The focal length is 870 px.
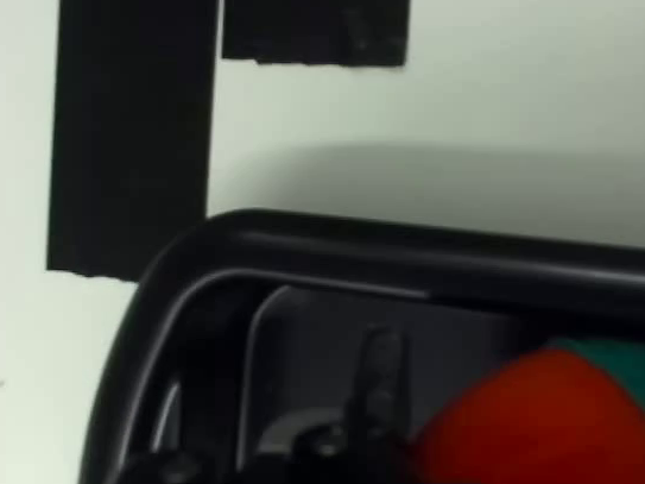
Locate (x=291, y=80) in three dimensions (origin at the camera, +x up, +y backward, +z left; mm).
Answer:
(39, -212, 7)

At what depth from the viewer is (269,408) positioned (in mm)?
219

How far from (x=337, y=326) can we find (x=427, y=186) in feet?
0.13

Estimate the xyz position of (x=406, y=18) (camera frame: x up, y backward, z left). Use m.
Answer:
(0.050, -0.196, -0.019)

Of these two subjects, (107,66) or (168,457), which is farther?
(107,66)

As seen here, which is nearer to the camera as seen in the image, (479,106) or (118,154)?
(479,106)

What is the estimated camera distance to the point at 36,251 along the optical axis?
25.4 centimetres

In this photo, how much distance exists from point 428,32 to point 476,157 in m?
0.03

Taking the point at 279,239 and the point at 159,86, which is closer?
the point at 279,239

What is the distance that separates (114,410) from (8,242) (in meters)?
0.07

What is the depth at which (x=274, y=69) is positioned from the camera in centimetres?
21.5

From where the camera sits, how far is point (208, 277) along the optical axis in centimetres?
19.5

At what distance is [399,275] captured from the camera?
0.555ft

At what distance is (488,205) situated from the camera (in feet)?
0.62

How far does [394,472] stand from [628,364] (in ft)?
0.18

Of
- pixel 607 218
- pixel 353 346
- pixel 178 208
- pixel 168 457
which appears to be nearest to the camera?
pixel 168 457

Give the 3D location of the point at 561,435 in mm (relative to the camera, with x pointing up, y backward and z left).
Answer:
(-29, -126, -35)

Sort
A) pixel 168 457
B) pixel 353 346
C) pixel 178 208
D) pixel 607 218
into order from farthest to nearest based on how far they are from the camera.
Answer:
pixel 178 208 → pixel 353 346 → pixel 607 218 → pixel 168 457

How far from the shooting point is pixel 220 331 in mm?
211

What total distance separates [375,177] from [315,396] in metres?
0.06

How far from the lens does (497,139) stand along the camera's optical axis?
188 millimetres

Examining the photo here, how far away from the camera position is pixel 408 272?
16.8 cm

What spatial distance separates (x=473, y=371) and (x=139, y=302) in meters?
0.08
